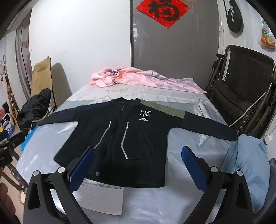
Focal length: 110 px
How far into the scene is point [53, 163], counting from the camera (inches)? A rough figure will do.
Approximately 11 in.
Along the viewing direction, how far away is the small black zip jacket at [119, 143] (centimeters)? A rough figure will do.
Around 35 cm.
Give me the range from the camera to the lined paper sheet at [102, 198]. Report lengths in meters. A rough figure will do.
It's 0.21 m away.
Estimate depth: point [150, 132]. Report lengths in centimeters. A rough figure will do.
39 cm.
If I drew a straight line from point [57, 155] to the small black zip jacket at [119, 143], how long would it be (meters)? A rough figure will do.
About 0.23 m, straight-line.
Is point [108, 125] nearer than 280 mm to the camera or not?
no
